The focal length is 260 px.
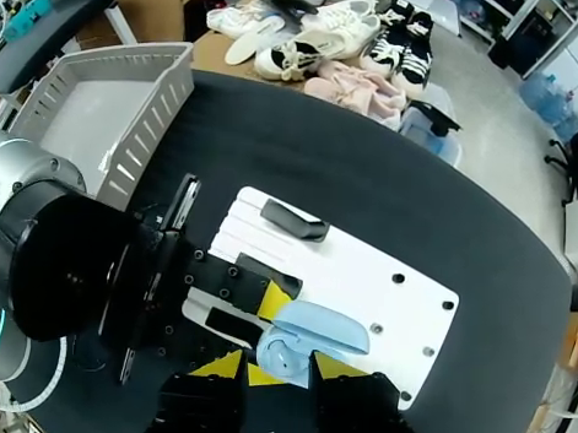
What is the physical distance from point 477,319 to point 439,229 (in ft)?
0.46

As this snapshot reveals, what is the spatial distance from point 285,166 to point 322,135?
6.6 centimetres

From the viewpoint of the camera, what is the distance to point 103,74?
13.03 inches

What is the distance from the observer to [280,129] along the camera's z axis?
1.049ft

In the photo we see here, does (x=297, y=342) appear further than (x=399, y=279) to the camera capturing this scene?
No

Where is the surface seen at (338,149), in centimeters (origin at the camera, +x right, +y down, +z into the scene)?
(6.1, -8.6, 31.5)

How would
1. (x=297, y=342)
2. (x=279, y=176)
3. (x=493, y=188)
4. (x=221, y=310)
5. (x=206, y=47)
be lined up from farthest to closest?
1. (x=493, y=188)
2. (x=206, y=47)
3. (x=279, y=176)
4. (x=221, y=310)
5. (x=297, y=342)

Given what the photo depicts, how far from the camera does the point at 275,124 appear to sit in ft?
1.05

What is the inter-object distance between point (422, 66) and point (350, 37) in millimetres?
227

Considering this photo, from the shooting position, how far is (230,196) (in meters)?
0.29

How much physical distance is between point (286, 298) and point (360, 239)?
178mm

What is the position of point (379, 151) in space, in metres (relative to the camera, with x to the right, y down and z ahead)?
(0.118, -0.088, 0.318)

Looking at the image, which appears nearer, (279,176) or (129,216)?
(129,216)

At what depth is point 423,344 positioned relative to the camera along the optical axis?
247mm

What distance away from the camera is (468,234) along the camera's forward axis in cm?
29.4

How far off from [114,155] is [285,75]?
1.727 ft

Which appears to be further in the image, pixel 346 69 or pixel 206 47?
pixel 206 47

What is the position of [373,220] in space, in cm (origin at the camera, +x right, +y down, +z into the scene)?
(9.9, 0.2, 29.2)

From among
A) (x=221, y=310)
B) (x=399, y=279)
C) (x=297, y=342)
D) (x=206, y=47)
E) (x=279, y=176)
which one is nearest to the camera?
(x=297, y=342)

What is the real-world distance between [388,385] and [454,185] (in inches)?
12.87

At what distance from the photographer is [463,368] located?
24.6 centimetres

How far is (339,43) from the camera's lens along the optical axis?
60.8 centimetres

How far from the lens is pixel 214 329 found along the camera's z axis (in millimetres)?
226
